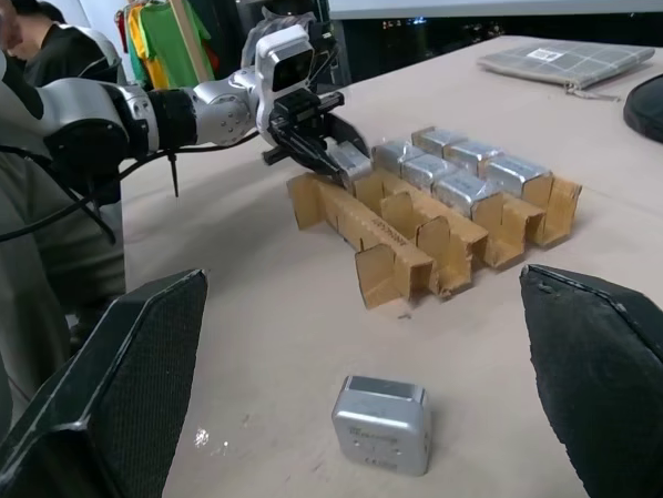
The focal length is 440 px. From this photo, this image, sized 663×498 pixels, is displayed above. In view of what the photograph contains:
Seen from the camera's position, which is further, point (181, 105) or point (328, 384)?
point (181, 105)

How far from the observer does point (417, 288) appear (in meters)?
0.290

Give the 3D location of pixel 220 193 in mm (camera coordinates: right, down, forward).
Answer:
(-131, -66, 517)

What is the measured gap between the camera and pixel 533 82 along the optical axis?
622 millimetres

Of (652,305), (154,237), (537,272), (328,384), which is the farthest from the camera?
(154,237)

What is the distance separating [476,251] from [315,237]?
15.2 centimetres

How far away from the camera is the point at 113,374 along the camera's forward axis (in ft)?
0.194

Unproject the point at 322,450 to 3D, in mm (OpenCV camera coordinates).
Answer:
(-5, 103, 225)

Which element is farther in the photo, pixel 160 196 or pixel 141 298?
pixel 160 196

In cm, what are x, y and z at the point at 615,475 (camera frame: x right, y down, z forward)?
(4.3, 3.5, 6.8)

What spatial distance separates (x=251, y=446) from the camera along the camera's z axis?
0.237m

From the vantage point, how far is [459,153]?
0.382 metres

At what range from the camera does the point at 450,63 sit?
0.784 metres

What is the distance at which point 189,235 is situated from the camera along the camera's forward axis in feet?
1.462

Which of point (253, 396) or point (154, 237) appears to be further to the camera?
point (154, 237)

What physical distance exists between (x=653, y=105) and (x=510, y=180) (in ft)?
0.735

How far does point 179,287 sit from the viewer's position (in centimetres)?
8.4

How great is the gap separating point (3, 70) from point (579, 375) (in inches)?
15.46

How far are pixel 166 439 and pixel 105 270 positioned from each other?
926 mm

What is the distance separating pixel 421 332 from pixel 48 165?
33.3cm

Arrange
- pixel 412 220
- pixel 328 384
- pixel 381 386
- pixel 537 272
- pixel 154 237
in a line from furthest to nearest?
pixel 154 237, pixel 412 220, pixel 328 384, pixel 381 386, pixel 537 272

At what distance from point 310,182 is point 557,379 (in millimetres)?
334

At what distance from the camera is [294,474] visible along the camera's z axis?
8.57 inches
